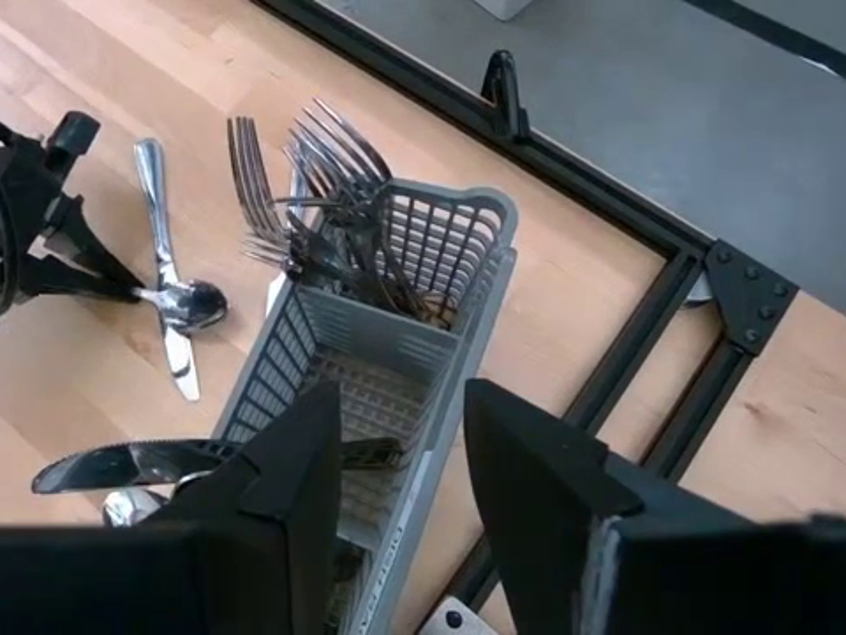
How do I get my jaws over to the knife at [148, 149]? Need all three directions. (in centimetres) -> Left: 17.0 centimeters, up: 1.8 centimeters and forward: 37.6 centimeters.
